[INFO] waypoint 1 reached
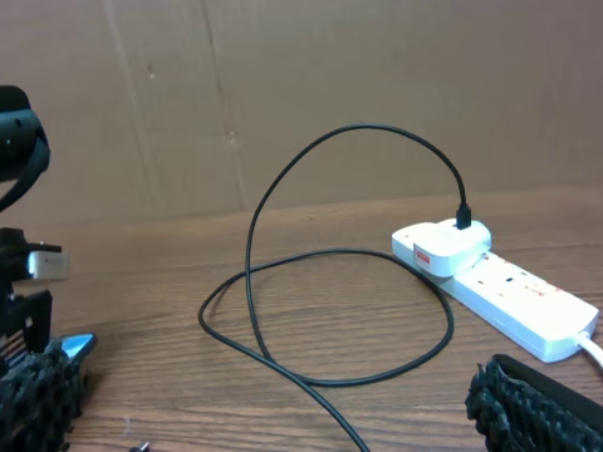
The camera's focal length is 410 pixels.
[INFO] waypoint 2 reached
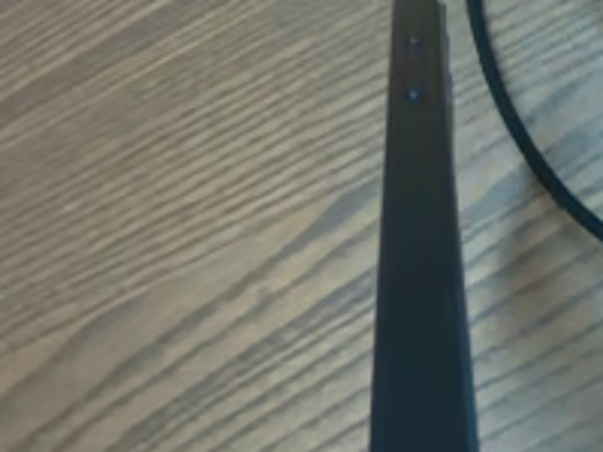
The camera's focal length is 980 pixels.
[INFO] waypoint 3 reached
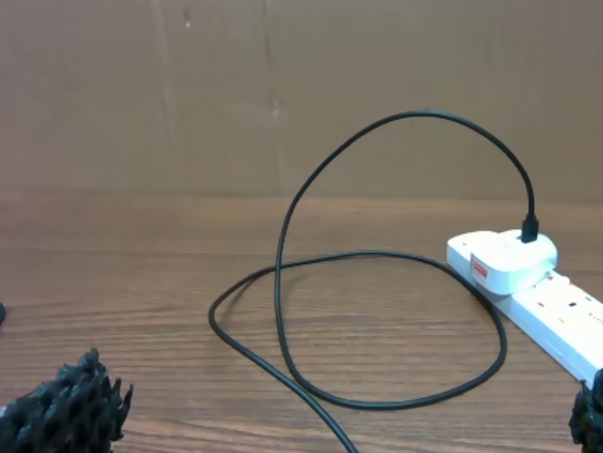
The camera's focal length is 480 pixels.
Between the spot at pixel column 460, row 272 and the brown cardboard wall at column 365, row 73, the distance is 273 millimeters.
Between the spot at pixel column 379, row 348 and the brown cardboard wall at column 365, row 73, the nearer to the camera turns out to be the spot at pixel column 379, row 348.
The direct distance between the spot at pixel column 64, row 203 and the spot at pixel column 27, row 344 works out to 316 millimeters.
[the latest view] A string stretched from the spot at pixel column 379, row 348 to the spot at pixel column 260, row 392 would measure 95 millimeters.
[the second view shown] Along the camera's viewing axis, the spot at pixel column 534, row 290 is 285 millimeters out.
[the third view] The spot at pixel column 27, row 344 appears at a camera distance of 419 millimeters.
